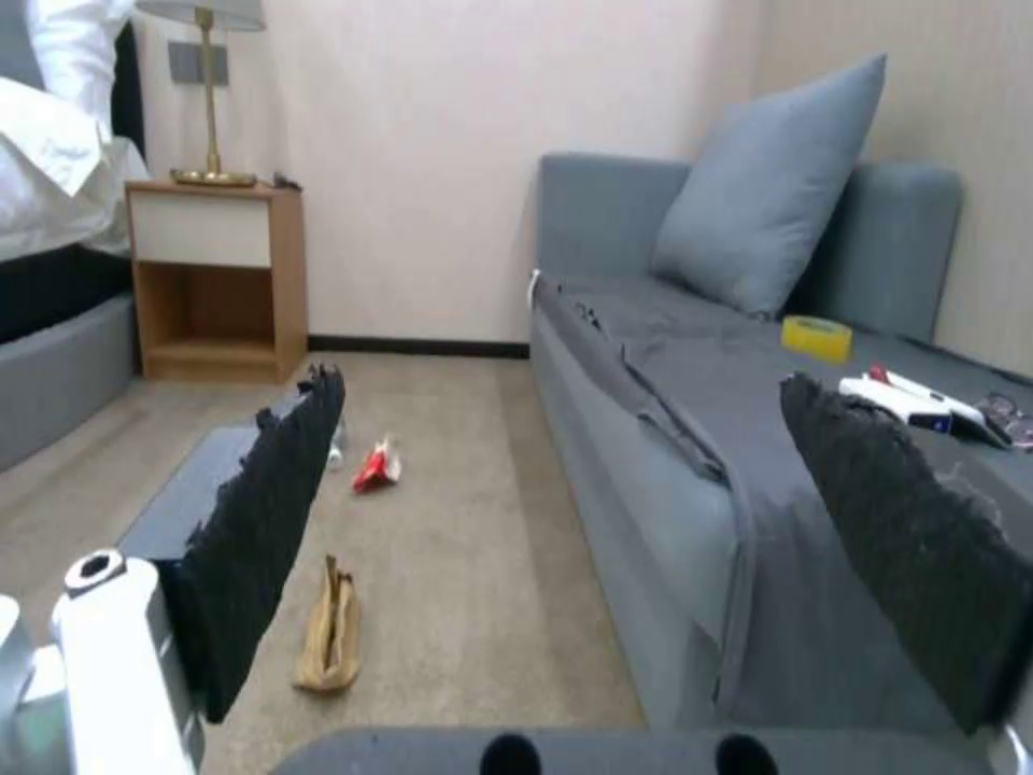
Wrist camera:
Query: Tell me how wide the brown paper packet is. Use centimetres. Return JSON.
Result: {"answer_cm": 7.4}
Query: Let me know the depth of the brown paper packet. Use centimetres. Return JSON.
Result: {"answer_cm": 71.2}
